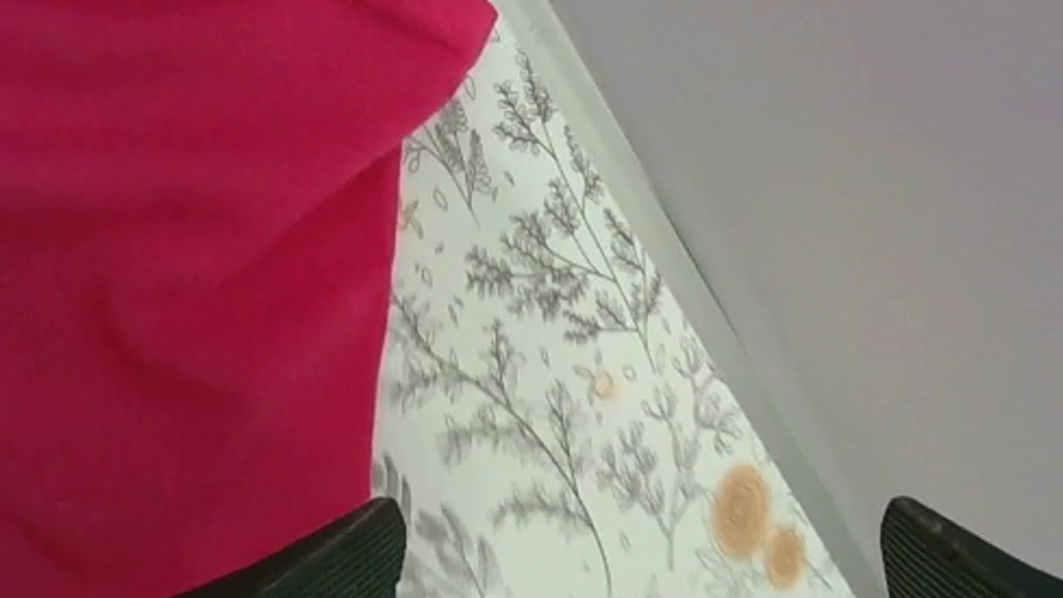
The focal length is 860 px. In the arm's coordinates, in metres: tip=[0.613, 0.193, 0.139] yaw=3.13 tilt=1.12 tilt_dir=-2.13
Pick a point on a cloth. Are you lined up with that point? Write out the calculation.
Cloth: pixel (181, 122)
Going straight down, the gripper lands at: (331, 477)
Offset right in the picture ≈ -0.040 m
Offset up in the picture ≈ 0.085 m
Picture right, in the arm's axes = (cos(yaw), sin(yaw)) = (cos(3.13), sin(3.13)) = (-1.000, 0.012)
Picture up, in the arm's axes = (-sin(yaw), cos(yaw)) = (-0.012, -1.000)
Move = offset right * picture right + offset up * picture up = -0.040 * (-1.000, 0.012) + 0.085 * (-0.012, -1.000) = (0.039, -0.085) m
Goal = tip + move = (0.613, 0.193) + (0.039, -0.085) = (0.652, 0.108) m
Distance to move = sqrt(0.039^2 + (-0.085)^2) = 0.094 m
Lined up (within 0.02 m)? 0.094 >= 0.02, so no
